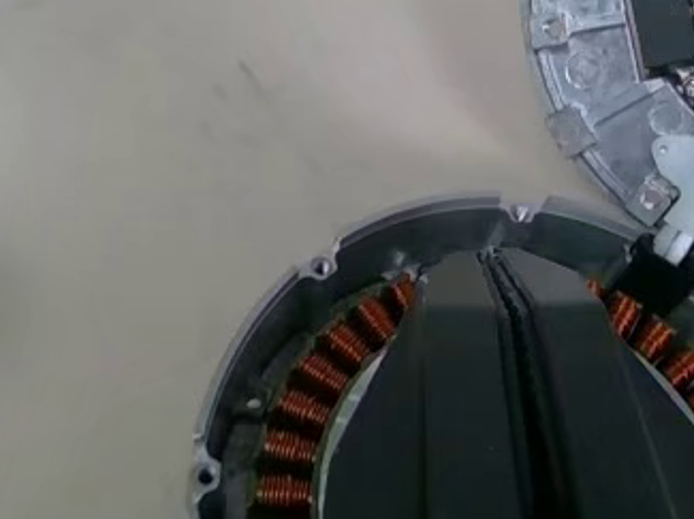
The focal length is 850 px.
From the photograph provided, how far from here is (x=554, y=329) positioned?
0.073 m

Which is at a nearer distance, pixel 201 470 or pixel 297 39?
pixel 201 470

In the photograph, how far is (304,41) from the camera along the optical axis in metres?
0.178

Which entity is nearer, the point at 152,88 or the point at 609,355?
the point at 609,355

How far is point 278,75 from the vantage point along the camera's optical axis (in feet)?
0.569

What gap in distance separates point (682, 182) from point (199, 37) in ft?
0.334

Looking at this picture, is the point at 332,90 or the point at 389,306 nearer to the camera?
the point at 389,306

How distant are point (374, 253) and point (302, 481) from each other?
0.109 ft

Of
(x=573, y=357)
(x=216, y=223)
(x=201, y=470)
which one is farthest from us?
(x=216, y=223)

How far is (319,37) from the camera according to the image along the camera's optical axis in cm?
17.9

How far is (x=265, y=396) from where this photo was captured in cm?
11.8

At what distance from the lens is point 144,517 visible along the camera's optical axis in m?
0.135

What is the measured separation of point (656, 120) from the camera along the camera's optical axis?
130 millimetres

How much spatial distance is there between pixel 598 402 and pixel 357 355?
5.6 centimetres

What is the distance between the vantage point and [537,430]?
0.220 feet

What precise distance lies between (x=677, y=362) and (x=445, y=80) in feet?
0.254

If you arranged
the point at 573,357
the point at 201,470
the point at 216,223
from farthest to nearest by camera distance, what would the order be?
the point at 216,223
the point at 201,470
the point at 573,357

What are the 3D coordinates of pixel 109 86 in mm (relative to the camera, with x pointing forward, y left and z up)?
(168, 47, 35)

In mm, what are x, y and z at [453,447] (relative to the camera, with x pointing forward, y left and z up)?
(64, -8, -14)

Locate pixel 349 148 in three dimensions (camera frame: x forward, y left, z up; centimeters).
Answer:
(16.8, -0.1, 2.2)

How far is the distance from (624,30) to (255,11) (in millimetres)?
84

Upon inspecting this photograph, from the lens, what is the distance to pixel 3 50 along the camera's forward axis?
0.169 metres
